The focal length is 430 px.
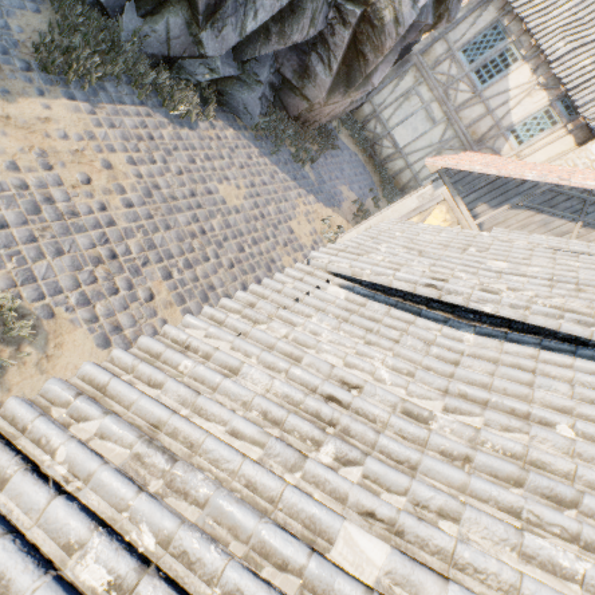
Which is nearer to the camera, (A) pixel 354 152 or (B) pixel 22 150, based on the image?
(B) pixel 22 150

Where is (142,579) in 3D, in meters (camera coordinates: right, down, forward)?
(-0.45, 0.81, 1.24)

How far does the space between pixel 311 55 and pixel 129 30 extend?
4632 mm

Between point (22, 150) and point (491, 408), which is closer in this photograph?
point (491, 408)

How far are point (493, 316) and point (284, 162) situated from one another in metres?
8.45

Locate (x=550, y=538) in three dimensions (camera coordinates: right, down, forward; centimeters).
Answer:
(94, 90, 177)

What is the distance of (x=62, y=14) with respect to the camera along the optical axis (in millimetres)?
7022

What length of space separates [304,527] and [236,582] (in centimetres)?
35

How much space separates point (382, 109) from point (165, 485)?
16340 mm

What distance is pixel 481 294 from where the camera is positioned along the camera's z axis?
341 cm

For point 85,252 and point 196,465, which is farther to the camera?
point 85,252

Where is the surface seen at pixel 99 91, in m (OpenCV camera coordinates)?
(-3.46, -3.60, 6.99)

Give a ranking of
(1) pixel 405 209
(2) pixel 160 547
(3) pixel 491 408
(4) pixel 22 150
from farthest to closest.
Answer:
(1) pixel 405 209 > (4) pixel 22 150 > (3) pixel 491 408 > (2) pixel 160 547

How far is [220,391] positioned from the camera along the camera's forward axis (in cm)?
214

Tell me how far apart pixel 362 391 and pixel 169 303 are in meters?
4.61

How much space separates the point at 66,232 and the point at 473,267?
5.07 meters

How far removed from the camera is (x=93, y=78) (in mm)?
6858

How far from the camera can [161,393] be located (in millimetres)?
2050

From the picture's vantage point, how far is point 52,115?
6.05 meters

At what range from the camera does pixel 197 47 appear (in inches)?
333

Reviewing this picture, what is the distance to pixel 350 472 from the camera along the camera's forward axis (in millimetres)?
1895

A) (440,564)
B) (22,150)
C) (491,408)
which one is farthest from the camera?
(22,150)

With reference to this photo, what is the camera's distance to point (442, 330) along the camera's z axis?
3.32 metres
